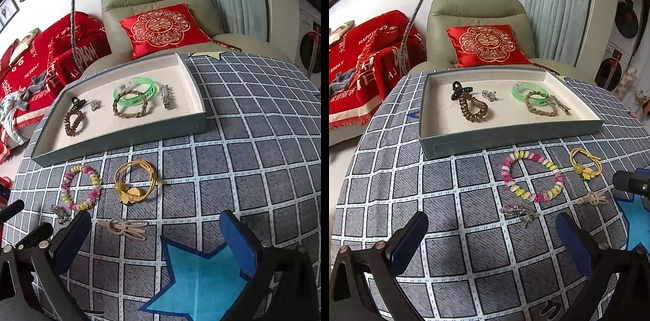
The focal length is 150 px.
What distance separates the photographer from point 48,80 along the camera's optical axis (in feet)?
2.028

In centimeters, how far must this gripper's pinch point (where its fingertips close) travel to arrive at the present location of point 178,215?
2.9

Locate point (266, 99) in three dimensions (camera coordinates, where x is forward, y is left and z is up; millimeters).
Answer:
(195, -179, 106)

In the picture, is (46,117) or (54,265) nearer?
(54,265)

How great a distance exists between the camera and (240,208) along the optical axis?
13.1cm

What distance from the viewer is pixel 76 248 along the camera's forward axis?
7.5 cm

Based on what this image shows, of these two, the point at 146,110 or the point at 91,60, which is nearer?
the point at 146,110

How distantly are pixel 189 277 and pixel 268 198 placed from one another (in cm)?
11.4

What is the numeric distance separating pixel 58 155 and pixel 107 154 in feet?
0.275

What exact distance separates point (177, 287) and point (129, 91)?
0.266 metres

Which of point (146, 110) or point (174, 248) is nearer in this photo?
point (174, 248)

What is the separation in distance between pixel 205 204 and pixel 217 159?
0.053 metres

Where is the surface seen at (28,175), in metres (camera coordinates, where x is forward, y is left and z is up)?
(0.236, 0.287, -0.028)

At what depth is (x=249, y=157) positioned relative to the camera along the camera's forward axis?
0.156 meters

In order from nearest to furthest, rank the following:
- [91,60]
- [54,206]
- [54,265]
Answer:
[54,265] < [54,206] < [91,60]

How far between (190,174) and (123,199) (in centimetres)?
7.8

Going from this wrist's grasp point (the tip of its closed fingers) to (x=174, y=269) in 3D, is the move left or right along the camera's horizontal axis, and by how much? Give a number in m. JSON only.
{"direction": "right", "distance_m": 0.018}

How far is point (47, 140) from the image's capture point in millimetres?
243

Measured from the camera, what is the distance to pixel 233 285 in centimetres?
9.4

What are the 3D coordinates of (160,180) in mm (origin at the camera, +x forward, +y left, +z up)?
(165, 0, -22)

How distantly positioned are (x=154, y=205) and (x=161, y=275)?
75 mm

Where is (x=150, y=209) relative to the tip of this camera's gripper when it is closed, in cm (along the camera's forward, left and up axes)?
(2.4, 0.6, -0.8)

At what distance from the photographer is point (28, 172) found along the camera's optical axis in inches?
9.47

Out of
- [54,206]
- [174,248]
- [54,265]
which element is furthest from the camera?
[54,206]

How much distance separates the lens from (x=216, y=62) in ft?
0.906

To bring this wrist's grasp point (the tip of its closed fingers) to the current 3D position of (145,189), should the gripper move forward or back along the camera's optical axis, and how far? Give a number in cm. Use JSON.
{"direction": "forward", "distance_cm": 3.7}

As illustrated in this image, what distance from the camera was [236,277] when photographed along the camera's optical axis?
98 mm
